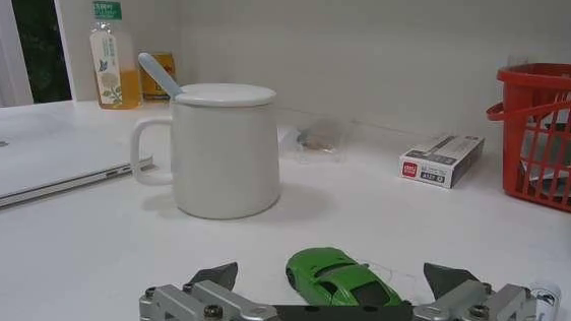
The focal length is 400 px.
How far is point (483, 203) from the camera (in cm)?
36.0
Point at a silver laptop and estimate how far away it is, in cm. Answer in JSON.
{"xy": [43, 156], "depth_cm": 41.0}
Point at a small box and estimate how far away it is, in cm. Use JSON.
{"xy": [437, 162], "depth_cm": 39.5}
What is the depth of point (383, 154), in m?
0.488
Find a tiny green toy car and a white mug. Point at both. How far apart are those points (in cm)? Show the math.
Tiny green toy car: at (327, 277), depth: about 20.9 cm
White mug: at (223, 177), depth: about 30.2 cm
Difference in the image plane: about 9.3 cm
Depth difference = 30.2 - 20.9 = 9.3 cm
Total distance = sqrt(difference in the image plane^2 + depth difference^2) = sqrt(9.3^2 + 9.3^2) = 13.2 cm
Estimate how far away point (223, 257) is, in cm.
26.3
